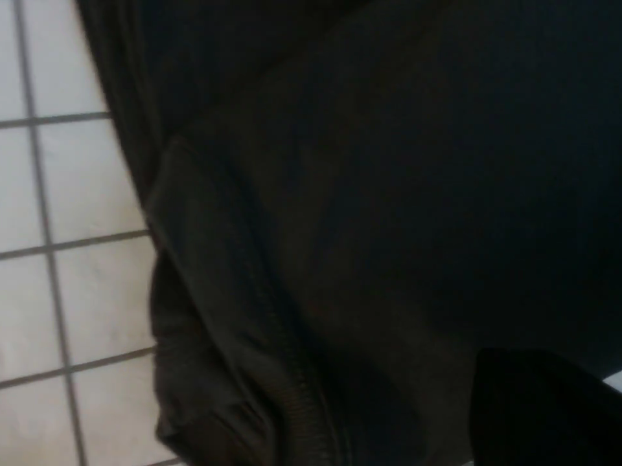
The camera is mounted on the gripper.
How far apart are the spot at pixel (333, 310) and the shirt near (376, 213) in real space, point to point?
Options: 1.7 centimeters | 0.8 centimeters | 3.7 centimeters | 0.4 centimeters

3.7 centimeters

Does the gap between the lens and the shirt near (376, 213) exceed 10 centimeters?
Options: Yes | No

Yes

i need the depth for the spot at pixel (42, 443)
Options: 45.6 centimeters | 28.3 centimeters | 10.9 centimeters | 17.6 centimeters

17.6 centimeters

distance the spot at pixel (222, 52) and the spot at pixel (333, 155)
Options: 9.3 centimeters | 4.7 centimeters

4.7 centimeters

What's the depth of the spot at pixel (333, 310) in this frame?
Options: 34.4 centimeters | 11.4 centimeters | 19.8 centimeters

19.8 centimeters

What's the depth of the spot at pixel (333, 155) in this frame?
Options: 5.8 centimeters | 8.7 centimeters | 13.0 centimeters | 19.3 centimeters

19.3 centimeters

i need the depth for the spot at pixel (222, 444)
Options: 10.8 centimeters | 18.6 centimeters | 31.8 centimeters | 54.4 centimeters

18.6 centimeters

